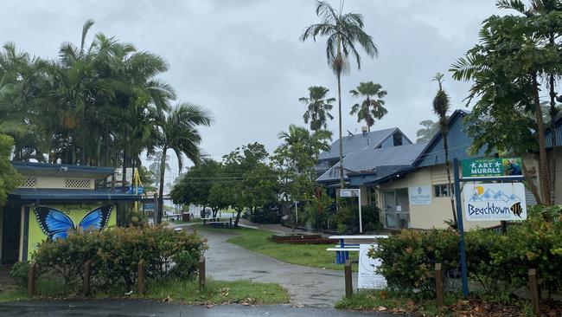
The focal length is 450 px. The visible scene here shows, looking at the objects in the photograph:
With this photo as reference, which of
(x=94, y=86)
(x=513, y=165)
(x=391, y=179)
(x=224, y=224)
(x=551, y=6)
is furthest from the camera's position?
(x=224, y=224)

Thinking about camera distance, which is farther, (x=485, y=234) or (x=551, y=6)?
(x=551, y=6)

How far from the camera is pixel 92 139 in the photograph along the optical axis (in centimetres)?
2164

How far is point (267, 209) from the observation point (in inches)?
1613

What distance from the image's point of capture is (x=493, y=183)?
292 inches

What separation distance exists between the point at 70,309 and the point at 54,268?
188cm

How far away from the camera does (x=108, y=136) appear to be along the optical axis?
22.2 m

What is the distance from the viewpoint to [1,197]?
461 inches

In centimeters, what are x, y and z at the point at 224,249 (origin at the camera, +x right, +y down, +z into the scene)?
(-259, 417, 2075)

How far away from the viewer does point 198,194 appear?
40.0 m

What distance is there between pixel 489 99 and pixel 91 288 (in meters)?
9.69

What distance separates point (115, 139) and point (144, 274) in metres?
15.6

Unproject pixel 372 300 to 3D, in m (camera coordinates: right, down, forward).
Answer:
(1.56, 2.41, 7.75)

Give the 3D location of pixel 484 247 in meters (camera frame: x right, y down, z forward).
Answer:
(3.27, 1.42, 7.29)

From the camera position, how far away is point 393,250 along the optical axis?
310 inches

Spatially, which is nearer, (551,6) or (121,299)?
(121,299)

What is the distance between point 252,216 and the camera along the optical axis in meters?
42.9

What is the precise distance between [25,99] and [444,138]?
1791cm

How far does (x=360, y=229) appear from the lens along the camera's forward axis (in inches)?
880

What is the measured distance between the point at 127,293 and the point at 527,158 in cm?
1439

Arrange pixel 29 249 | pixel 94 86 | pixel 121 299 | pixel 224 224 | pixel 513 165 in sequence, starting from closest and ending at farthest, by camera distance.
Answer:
pixel 513 165 < pixel 121 299 < pixel 29 249 < pixel 94 86 < pixel 224 224

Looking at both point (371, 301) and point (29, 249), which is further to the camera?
point (29, 249)

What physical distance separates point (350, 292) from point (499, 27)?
691cm
